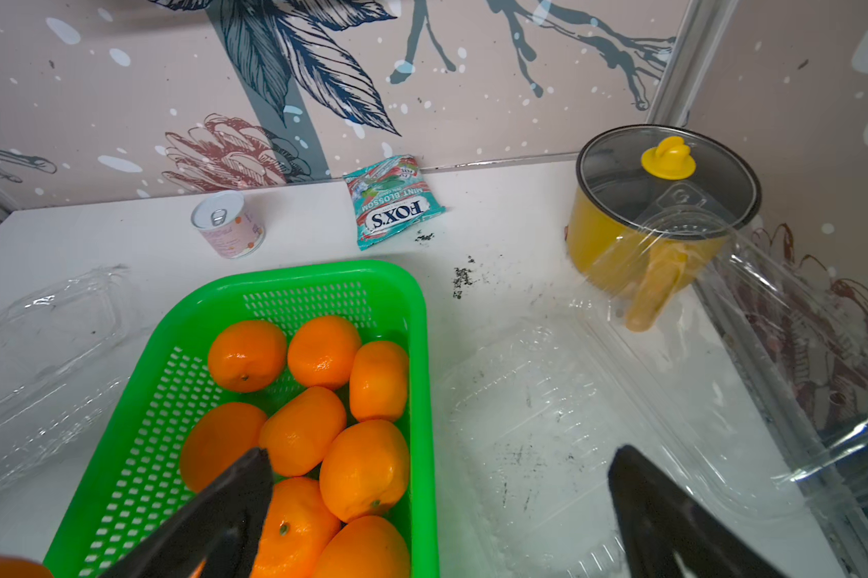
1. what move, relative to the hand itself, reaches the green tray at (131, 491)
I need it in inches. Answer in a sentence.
Head 9.9 in left, 7.4 in down and 4.3 in forward.
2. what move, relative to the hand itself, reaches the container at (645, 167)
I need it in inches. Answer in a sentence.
Head 8.2 in right, 0.6 in up and 11.8 in forward.
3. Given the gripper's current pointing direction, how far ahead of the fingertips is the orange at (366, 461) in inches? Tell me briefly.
4.6 in or so.
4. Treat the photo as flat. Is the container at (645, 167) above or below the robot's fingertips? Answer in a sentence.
In the photo, the container at (645, 167) is above the robot's fingertips.
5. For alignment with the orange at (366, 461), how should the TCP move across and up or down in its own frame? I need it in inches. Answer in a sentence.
To line the gripper up with the orange at (366, 461) in its own frame, it should move 2.4 in left and 6.4 in down.
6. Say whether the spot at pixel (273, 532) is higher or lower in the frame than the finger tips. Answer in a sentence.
In the frame, the spot at pixel (273, 532) appears lower than the finger tips.
